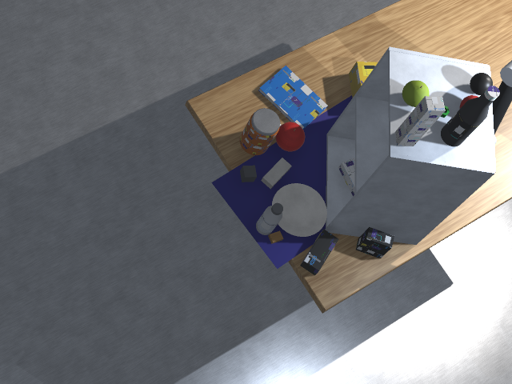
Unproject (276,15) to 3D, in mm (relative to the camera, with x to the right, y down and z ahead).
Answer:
(79, -684, 4265)

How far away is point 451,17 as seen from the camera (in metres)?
3.505

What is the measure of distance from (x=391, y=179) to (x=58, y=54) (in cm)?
165.7

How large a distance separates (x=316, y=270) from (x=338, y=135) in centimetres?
43.5

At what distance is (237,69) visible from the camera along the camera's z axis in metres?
4.123

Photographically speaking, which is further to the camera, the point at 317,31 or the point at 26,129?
the point at 317,31

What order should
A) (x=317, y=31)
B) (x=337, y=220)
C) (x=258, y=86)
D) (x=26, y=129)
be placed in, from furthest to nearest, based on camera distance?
(x=317, y=31) > (x=26, y=129) > (x=258, y=86) > (x=337, y=220)

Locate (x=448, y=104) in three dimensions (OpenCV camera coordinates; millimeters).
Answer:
(480, -219, 2746)

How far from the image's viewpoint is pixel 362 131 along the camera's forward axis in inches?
115.82

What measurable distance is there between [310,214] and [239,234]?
2.624 feet

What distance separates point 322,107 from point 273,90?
152 mm

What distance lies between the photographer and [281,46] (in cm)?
421.4

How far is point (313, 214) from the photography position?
121.67 inches

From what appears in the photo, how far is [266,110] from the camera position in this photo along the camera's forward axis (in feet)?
9.934

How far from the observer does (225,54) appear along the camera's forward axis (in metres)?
4.134

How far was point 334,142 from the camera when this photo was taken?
10.479 ft

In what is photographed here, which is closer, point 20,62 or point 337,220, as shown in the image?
point 337,220
